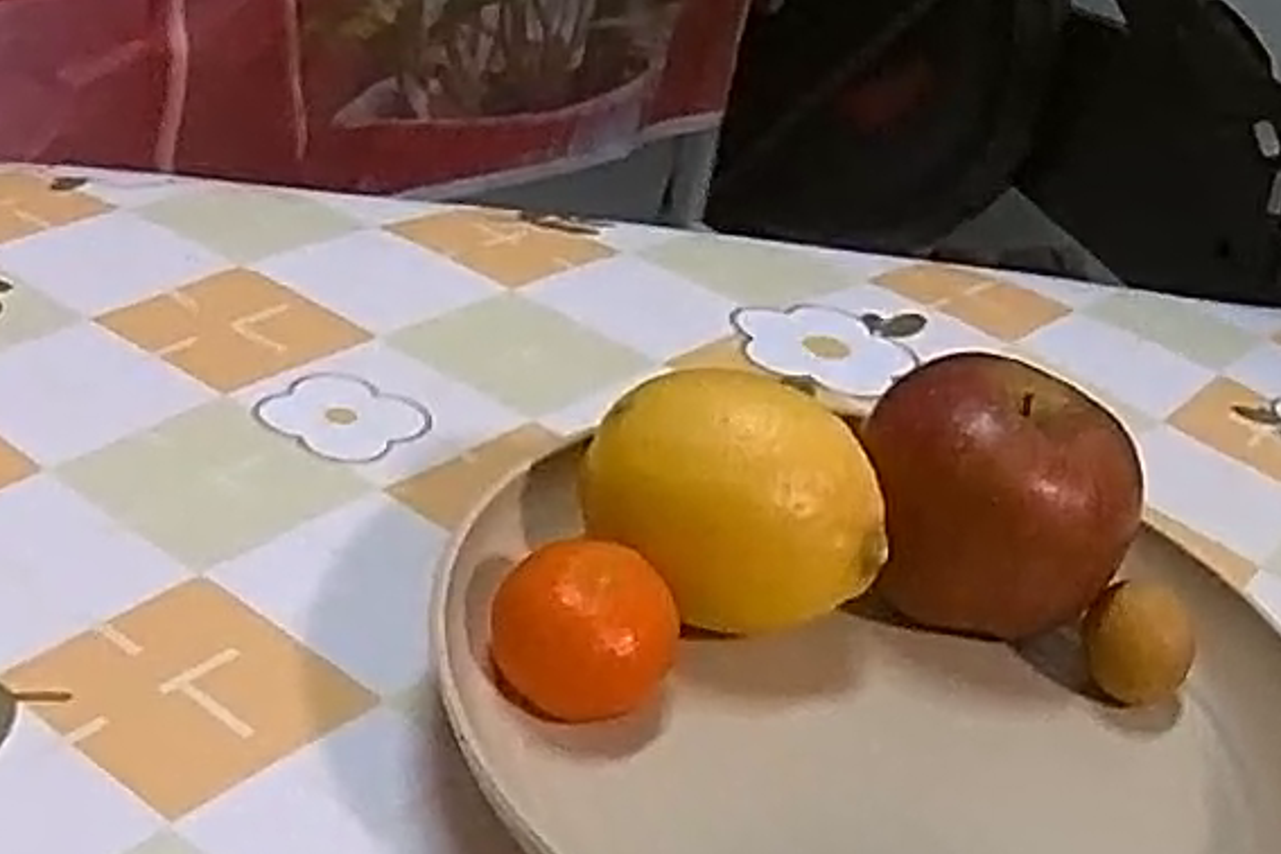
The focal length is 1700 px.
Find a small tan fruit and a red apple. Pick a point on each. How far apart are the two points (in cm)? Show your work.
Small tan fruit: at (1142, 633), depth ≈ 35.2 cm
Red apple: at (1015, 482), depth ≈ 34.2 cm
Gap across the image ≈ 4.6 cm
Depth gap = 35.2 - 34.2 = 1.0 cm
Straight-line distance = √(gap across the image² + depth gap²) = √(4.6² + 1.0²) = 4.7 cm
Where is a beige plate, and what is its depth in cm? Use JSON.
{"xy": [852, 818], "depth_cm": 32.6}
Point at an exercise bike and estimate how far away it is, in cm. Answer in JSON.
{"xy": [916, 73], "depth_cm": 136.8}
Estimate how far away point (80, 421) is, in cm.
40.9
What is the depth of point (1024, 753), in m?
0.348
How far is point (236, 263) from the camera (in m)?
0.487
